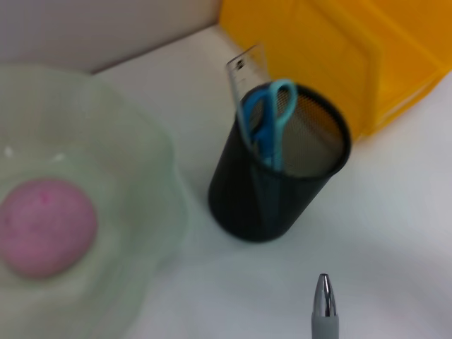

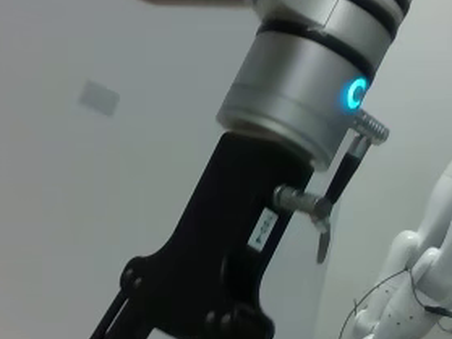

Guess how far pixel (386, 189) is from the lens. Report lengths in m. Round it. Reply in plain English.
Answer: Looks like 2.52 m.
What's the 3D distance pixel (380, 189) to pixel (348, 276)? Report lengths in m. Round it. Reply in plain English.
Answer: About 0.23 m, straight-line.
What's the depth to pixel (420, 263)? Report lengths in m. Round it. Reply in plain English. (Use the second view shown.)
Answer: Its depth is about 1.92 m.
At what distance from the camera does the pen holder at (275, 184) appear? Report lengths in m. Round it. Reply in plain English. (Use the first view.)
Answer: It's roughly 0.28 m from the lens.
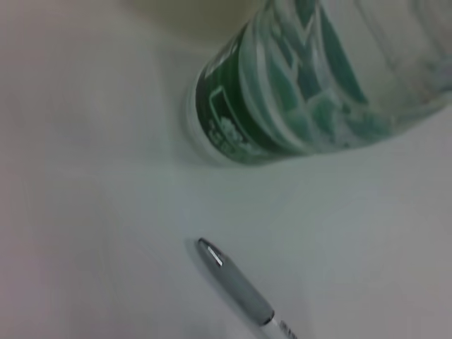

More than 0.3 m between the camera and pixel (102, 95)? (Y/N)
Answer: N
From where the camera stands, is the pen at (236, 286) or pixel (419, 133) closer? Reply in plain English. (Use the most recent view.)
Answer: That would be the pen at (236, 286).
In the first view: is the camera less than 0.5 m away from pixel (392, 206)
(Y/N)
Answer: Y
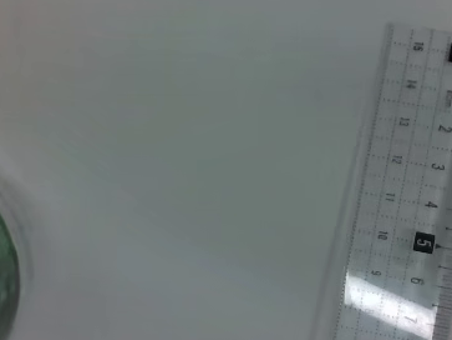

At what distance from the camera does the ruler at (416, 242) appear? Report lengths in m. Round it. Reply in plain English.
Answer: The ruler at (416, 242) sits about 0.20 m away.
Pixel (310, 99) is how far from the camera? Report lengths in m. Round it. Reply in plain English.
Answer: I'd say 0.20 m.
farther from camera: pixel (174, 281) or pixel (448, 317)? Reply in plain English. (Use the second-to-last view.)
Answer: Probably pixel (448, 317).
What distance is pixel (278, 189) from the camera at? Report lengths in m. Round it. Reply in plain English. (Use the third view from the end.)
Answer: 0.51 m or so.
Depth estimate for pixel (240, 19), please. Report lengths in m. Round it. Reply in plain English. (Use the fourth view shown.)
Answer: Pixel (240, 19) sits about 0.20 m away.
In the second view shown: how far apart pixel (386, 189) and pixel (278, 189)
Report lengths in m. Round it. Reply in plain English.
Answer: It comes to 2.04 m.
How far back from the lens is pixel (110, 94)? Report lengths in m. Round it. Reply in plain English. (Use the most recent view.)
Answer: Maybe 0.20 m.
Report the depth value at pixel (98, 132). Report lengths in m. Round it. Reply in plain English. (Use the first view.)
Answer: Maybe 0.34 m.
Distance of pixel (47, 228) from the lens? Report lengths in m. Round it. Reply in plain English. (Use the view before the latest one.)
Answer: I'd say 0.20 m.
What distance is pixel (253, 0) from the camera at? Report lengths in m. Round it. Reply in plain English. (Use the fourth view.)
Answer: Somewhere near 0.20 m.
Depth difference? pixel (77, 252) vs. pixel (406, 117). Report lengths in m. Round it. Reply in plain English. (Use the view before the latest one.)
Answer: That's about 0.09 m.
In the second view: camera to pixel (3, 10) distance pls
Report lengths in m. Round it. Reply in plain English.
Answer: The camera is 0.80 m from pixel (3, 10).
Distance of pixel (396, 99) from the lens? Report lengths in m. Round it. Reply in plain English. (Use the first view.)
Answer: The depth is 0.39 m.
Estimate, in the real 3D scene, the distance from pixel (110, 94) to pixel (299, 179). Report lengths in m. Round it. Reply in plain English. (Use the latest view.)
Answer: Estimated: 0.05 m.
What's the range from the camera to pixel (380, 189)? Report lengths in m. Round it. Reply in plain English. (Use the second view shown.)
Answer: Depth: 2.52 m.
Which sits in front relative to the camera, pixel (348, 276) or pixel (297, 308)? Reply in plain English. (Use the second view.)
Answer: Pretty sure it's pixel (297, 308).
